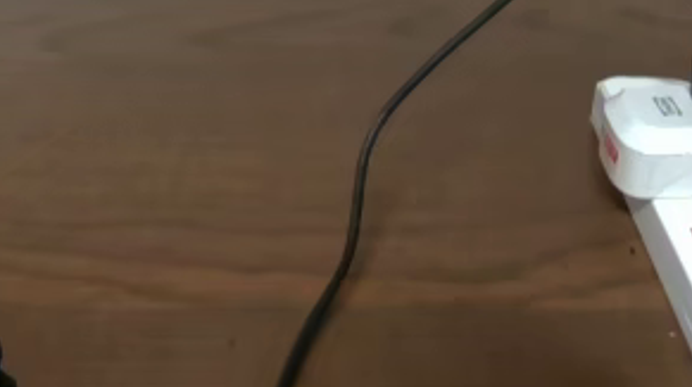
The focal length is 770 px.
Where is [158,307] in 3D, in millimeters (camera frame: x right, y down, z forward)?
(-78, 47, 334)

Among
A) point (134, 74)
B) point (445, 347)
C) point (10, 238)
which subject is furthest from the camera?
point (134, 74)

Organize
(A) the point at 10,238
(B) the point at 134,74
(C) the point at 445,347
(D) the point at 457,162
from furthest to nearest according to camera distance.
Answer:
(B) the point at 134,74 → (D) the point at 457,162 → (A) the point at 10,238 → (C) the point at 445,347

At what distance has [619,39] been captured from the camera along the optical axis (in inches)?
19.65

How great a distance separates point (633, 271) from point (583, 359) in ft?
0.184

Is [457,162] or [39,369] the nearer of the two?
[39,369]

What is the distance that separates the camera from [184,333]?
1.055ft

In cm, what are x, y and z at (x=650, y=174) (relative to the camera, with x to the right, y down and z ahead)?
(13.0, -0.8, 32.6)

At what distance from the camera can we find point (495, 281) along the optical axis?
1.097 ft

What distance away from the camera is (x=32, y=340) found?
1.058 ft

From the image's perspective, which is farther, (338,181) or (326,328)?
(338,181)

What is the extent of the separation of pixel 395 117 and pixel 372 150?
0.035m

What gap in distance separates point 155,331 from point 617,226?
20.8 cm

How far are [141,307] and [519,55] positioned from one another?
11.19 inches

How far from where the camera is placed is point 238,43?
0.516m

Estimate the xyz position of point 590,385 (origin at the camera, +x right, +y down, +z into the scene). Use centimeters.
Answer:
(9.0, 7.0, 29.1)

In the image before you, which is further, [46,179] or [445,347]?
[46,179]

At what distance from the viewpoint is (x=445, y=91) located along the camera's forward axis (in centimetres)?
45.7

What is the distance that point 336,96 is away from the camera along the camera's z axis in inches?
18.13

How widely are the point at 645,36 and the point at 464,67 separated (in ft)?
0.426

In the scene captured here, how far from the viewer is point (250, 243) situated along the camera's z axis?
36.1cm

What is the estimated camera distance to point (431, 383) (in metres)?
0.296

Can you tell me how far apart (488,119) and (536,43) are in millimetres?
98
